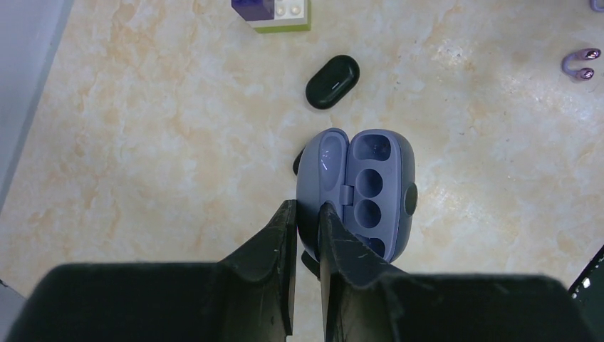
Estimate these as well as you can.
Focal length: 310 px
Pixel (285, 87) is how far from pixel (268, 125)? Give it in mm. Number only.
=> 51
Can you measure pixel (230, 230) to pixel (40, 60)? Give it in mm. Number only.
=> 372
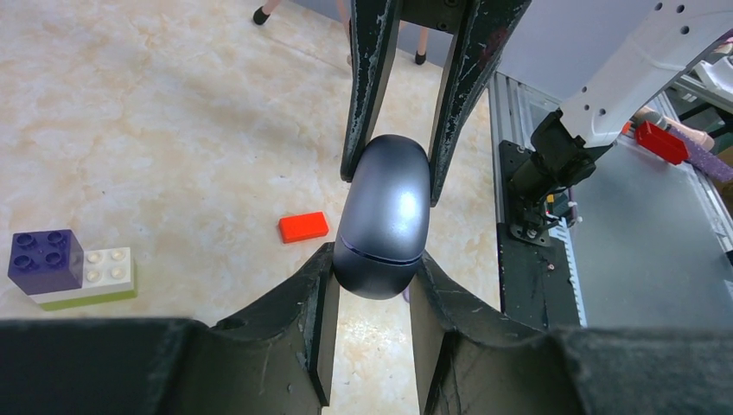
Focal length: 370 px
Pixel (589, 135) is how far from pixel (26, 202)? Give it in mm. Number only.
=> 590
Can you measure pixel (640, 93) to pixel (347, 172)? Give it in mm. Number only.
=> 406
